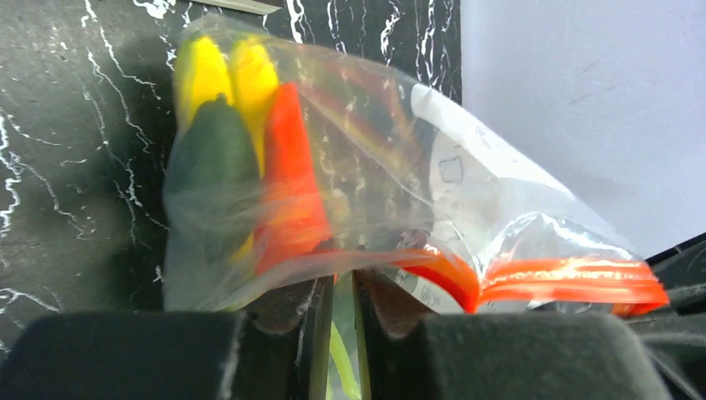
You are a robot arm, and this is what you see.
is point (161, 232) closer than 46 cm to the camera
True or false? true
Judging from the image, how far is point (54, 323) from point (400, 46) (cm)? I'd say 51.3 cm.
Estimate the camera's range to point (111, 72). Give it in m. I'd say 0.230 m.
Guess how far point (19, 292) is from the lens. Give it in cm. 21.1 cm, roughly.
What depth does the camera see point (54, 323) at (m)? It's roughly 0.033 m from the lens.
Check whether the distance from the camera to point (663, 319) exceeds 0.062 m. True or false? true
